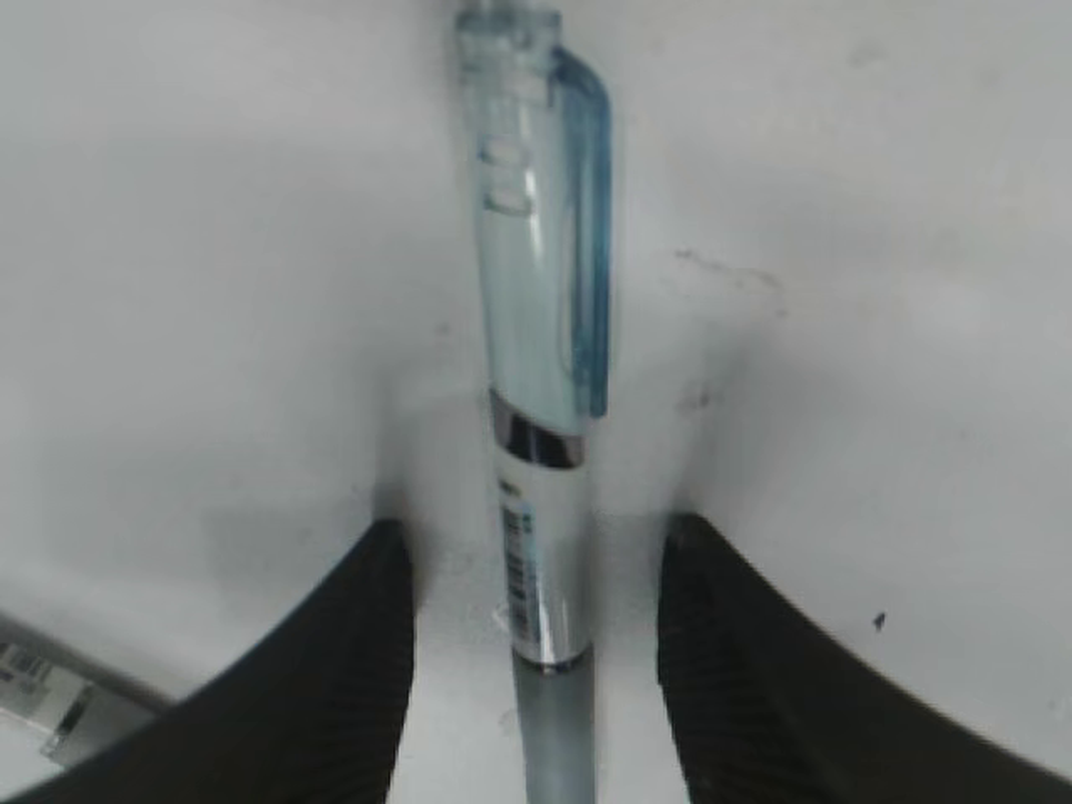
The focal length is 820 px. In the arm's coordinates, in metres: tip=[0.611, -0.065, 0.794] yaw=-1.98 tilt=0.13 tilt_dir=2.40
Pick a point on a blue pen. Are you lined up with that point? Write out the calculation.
Blue pen: at (540, 454)
Where the gripper would land: (531, 541)
Error right in the image ≈ 0.001 m
Error up in the image ≈ 0.023 m
Image right, in the arm's axes = (cos(yaw), sin(yaw)) = (cos(-1.98), sin(-1.98)) = (-0.398, -0.917)
Image up, in the arm's axes = (-sin(yaw), cos(yaw)) = (0.917, -0.398)
Move = error right × image right + error up × image up = 0.001 × (-0.398, -0.917) + 0.023 × (0.917, -0.398) = (0.021, -0.010) m
Target = tip + move = (0.611, -0.065) + (0.021, -0.010) = (0.632, -0.075) m
Length of the move = √(0.021² + (-0.010)²) = 0.023 m
Lined up (within 0.02 m)? 0.023 ≥ 0.02, so no
